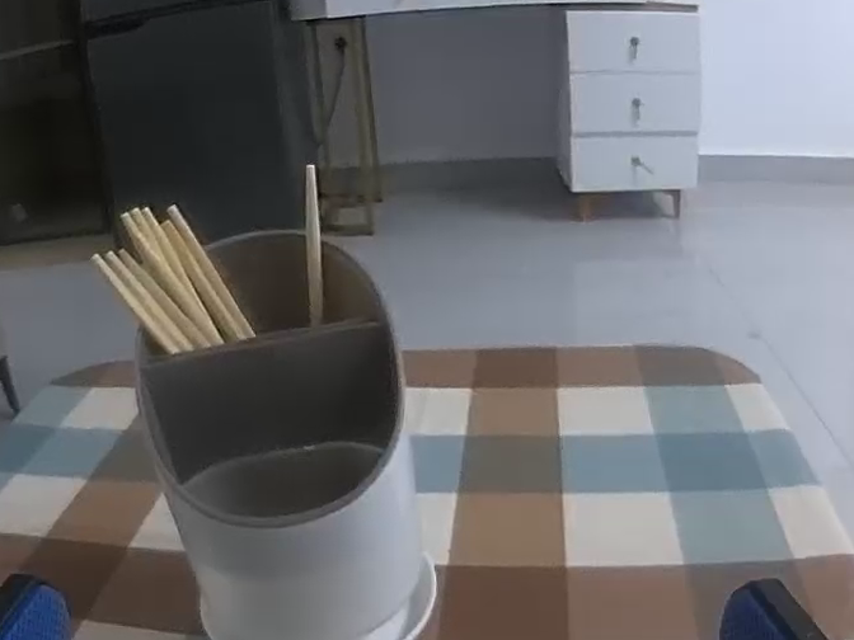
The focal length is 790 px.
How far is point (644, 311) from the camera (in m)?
1.50
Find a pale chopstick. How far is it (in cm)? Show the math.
Pixel: (156, 325)
Endpoints: (94, 255), (177, 352)
Size in the image = sqrt((177 - 94)**2 + (352 - 255)**2) = 128 px
Real size ~ 5.6 cm
Depth = focal length * real size / size in the image = 790 * 5.6 / 128 = 34.6 cm
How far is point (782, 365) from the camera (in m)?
1.27
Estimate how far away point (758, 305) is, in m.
1.49
